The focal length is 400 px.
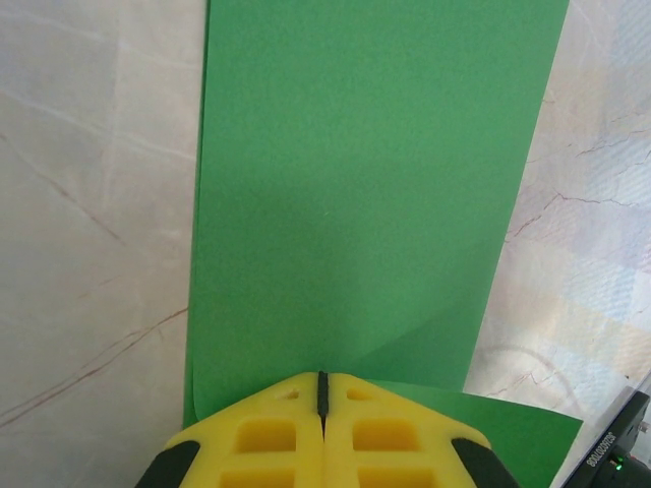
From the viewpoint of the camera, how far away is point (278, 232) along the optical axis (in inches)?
2.96

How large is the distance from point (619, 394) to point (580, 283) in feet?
0.736

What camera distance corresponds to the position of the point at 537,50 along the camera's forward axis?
0.362 feet

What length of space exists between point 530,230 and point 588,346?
13.8cm

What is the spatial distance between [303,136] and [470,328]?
0.092 meters

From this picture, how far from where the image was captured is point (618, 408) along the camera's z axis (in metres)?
0.352

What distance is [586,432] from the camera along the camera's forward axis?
301mm

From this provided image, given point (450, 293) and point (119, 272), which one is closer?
point (119, 272)

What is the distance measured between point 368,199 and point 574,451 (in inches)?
12.88

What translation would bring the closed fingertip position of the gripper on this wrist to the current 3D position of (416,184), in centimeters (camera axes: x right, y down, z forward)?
(2.2, -5.0, 0.2)

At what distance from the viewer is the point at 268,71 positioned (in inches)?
2.56

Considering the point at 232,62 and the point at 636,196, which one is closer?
the point at 232,62

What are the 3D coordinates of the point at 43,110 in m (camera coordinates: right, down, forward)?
(-0.034, -0.017, 0.049)

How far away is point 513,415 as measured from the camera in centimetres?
10.7

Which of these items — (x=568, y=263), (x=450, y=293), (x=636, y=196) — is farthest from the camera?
(x=636, y=196)

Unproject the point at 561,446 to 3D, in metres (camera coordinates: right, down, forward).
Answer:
(0.068, 0.057, 0.111)

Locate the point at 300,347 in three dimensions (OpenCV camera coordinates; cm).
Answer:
(-0.4, 2.2, 8.7)

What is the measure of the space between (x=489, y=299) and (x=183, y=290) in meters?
0.107

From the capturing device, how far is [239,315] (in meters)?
0.075

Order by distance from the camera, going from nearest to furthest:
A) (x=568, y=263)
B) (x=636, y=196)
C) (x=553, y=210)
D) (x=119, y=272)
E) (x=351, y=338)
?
1. (x=119, y=272)
2. (x=351, y=338)
3. (x=553, y=210)
4. (x=568, y=263)
5. (x=636, y=196)

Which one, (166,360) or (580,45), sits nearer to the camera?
(166,360)

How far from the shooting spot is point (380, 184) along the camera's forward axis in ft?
0.289

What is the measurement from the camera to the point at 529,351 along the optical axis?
0.570 feet

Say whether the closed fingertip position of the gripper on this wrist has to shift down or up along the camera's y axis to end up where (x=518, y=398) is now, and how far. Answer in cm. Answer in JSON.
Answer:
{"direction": "down", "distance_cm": 3.5}

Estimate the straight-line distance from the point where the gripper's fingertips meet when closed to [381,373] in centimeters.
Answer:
2.2

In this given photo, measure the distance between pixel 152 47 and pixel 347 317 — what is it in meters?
0.066

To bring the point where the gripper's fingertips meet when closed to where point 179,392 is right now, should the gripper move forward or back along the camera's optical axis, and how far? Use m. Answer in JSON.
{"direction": "back", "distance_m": 0.020}
